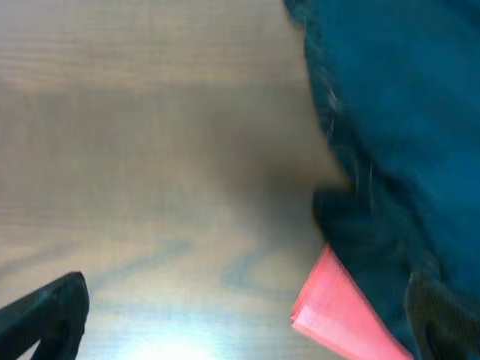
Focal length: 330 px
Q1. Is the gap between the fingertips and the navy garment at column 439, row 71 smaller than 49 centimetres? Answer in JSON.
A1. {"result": true}

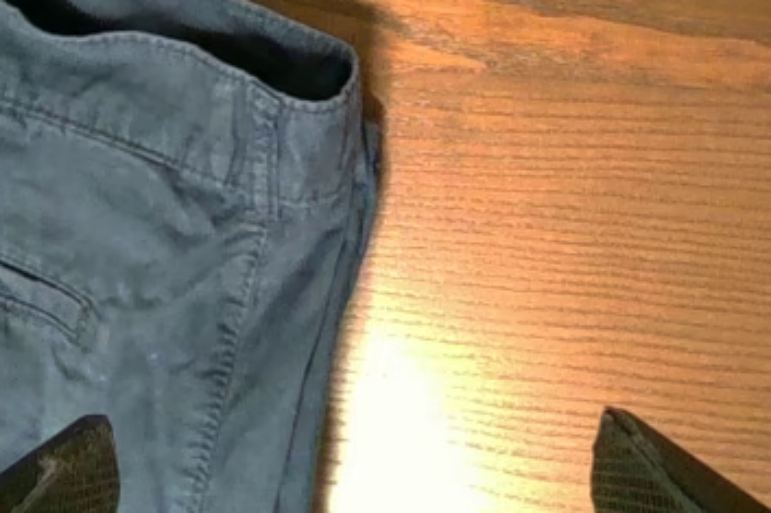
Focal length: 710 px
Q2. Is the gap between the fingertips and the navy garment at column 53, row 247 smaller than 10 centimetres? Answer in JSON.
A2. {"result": false}

